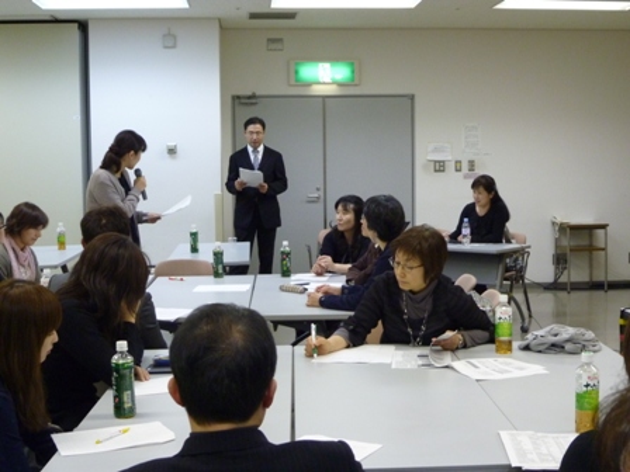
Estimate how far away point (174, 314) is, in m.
4.518
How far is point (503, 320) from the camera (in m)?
3.497
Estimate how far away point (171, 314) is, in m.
4.518
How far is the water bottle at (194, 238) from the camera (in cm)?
734.7
